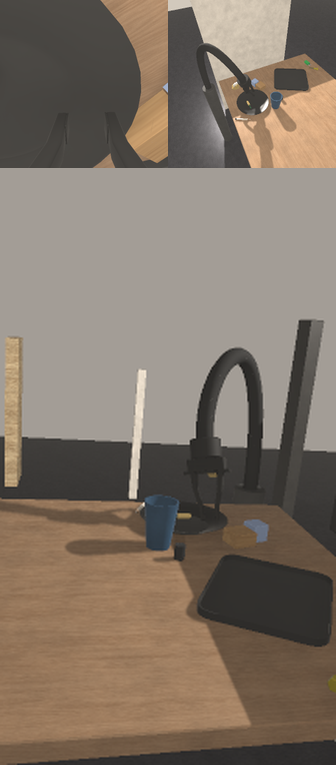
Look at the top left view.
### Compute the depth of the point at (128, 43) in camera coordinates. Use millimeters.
95 mm

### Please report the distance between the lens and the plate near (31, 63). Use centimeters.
11.0 cm

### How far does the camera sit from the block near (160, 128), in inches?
5.7 in

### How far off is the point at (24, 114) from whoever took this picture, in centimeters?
13.5 cm

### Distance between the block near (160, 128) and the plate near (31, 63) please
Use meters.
0.114 m

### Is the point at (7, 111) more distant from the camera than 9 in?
No

